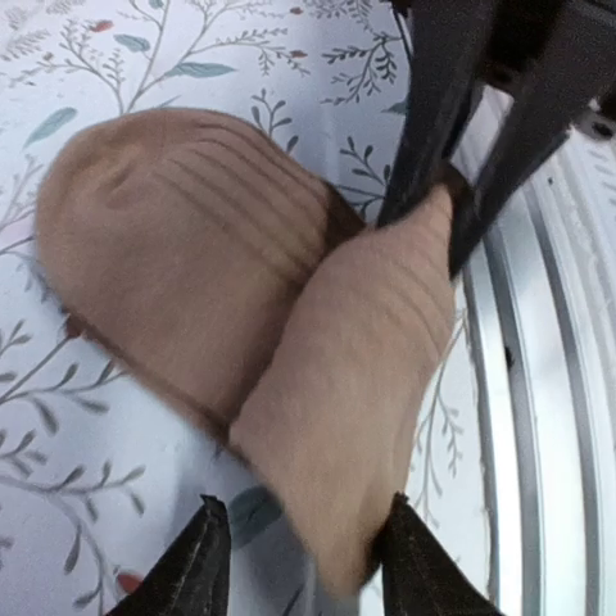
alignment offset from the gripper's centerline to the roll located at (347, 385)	Right 0.8 cm / up 3.8 cm.
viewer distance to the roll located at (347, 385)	8.1 cm.
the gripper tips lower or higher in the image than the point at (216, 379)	Lower.
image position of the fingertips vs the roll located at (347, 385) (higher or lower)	Lower.
